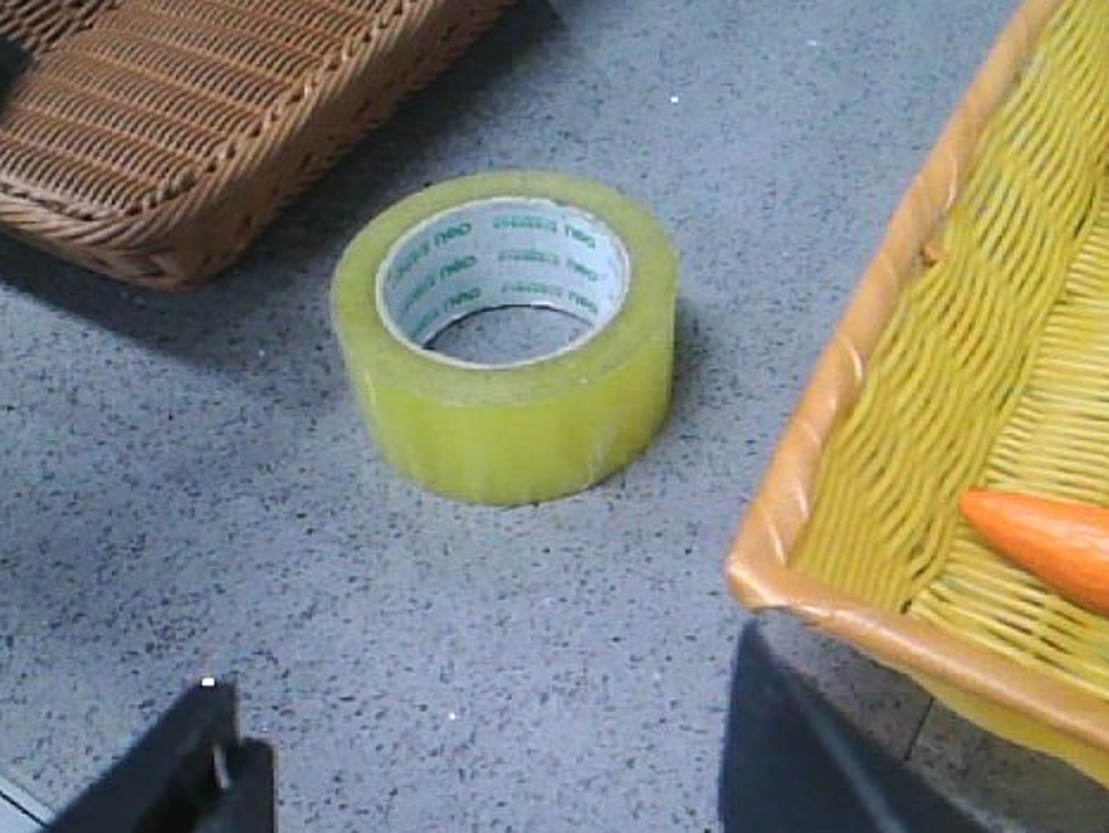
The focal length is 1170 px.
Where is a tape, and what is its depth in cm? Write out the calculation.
Location: (529, 429)
Opposite edges: (339, 337), (672, 337)
Size in the image = 672 - 339 = 333 px
Real size ≈ 10.3 cm
Distance = focal length × real size / size in the image = 1170 × 10.3 / 333 = 36.2 cm
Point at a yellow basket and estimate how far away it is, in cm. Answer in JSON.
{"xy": [1036, 339], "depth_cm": 38.1}
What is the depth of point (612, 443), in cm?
36.8
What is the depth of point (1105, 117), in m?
0.429
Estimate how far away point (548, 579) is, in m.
0.355
